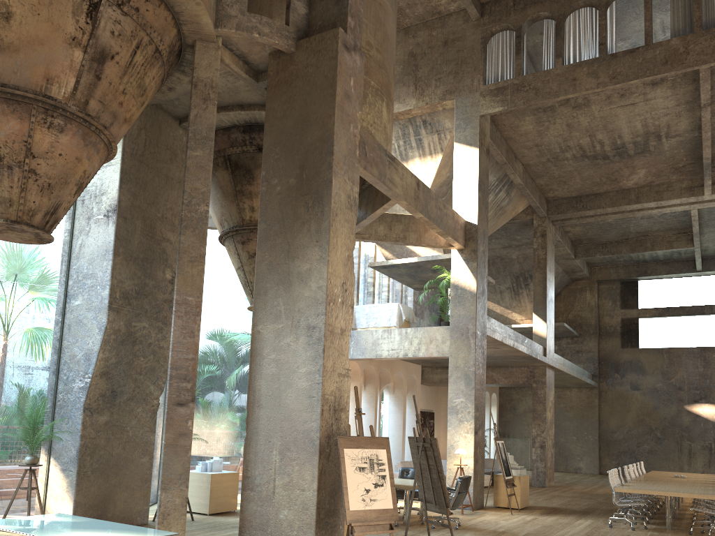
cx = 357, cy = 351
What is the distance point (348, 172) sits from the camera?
756cm

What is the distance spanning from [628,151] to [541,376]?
7.09 m

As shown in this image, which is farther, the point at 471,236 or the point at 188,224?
the point at 471,236

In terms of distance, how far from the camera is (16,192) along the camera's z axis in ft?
21.6

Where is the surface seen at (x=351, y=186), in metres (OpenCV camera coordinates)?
(-0.07, -2.04, 7.63)

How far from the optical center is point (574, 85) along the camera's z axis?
12945 millimetres

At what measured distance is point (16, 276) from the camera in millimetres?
39218

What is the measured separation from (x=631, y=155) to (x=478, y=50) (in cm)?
569

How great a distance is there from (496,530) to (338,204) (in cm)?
628

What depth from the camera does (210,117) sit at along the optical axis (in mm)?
7575

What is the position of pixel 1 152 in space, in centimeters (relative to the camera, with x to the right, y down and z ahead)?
(-373, -208, 643)

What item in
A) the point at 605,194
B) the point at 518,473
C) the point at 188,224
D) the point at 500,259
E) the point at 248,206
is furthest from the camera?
the point at 518,473

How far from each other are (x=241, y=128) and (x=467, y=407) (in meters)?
7.22

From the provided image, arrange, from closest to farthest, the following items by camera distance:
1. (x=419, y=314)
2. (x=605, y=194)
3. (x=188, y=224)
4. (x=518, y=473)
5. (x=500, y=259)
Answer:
(x=188, y=224), (x=605, y=194), (x=419, y=314), (x=500, y=259), (x=518, y=473)

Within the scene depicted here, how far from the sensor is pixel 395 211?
16776 millimetres

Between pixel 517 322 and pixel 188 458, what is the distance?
22307 millimetres

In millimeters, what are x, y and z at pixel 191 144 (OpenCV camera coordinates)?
(-2020, -2520, 7473)

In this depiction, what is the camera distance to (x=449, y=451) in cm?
1328

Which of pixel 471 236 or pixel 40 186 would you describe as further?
pixel 471 236

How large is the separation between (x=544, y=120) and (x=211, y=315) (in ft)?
147

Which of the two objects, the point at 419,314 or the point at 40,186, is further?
the point at 419,314

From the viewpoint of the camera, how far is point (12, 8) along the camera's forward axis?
237 inches

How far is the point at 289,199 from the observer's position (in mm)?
7535
